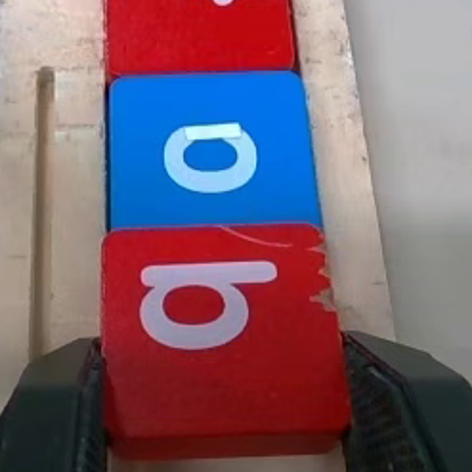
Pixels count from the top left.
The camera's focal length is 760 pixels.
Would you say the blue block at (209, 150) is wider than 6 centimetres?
Nope

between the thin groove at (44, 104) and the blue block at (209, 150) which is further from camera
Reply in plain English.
The thin groove sits farther back.

